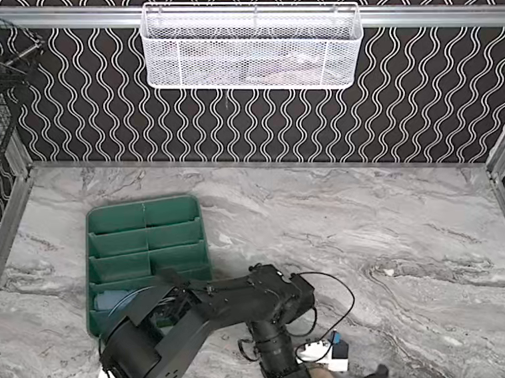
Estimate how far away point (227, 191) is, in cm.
118.3
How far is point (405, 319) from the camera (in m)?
0.97
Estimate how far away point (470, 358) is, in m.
0.92
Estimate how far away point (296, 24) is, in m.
0.94
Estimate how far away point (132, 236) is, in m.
1.02
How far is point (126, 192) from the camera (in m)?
1.18
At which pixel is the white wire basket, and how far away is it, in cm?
(181, 52), 87.4 cm
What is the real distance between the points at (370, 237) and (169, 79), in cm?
55.1
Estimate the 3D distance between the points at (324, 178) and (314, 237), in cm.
18.3
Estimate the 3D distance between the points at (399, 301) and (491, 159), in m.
0.51
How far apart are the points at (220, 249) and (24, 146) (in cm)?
56.6
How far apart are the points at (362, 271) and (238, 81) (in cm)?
46.4
